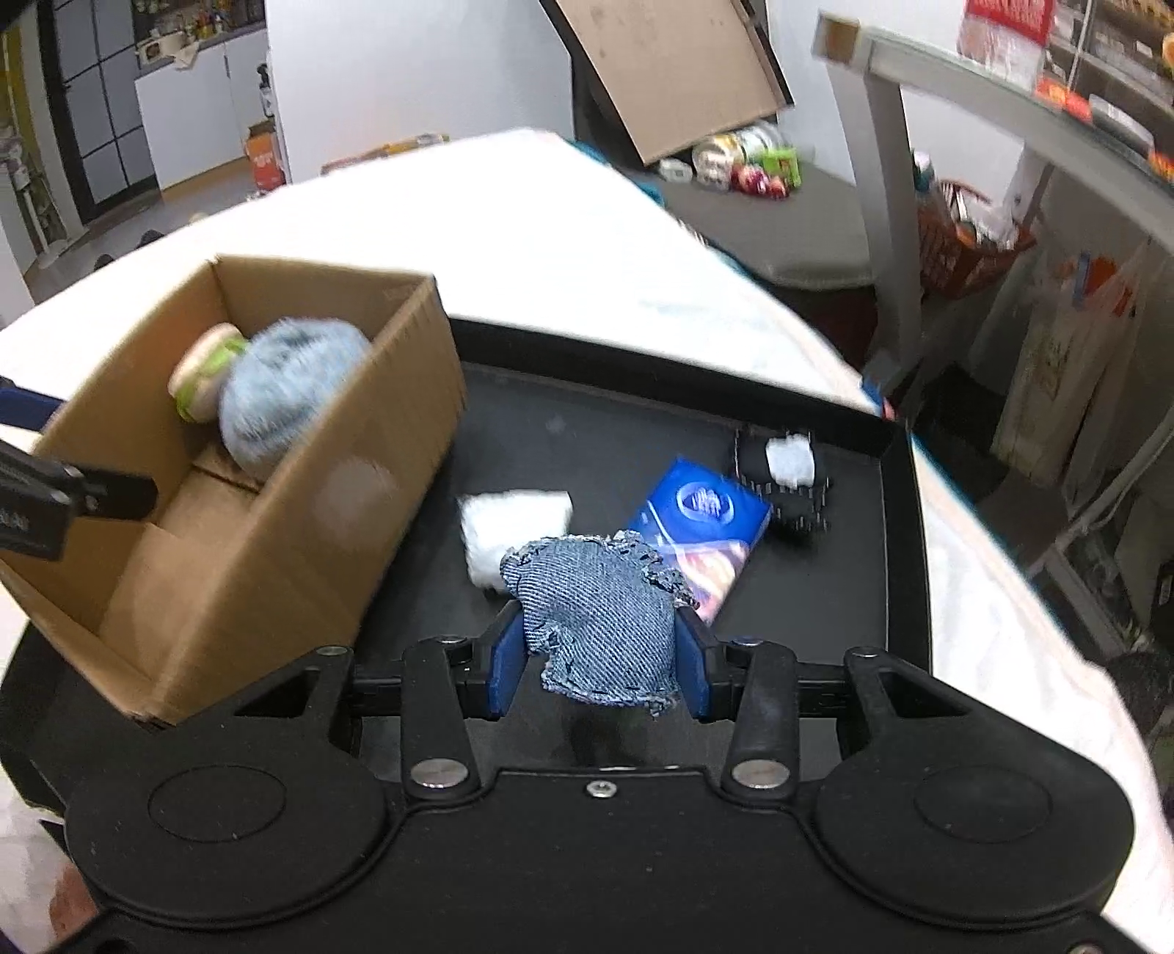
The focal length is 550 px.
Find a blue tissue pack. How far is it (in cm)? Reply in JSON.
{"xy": [703, 521], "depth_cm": 23.0}
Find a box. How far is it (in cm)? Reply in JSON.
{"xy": [173, 610], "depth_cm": 19.4}
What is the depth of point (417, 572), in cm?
23.5
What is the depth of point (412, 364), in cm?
20.2
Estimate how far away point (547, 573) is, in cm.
13.2
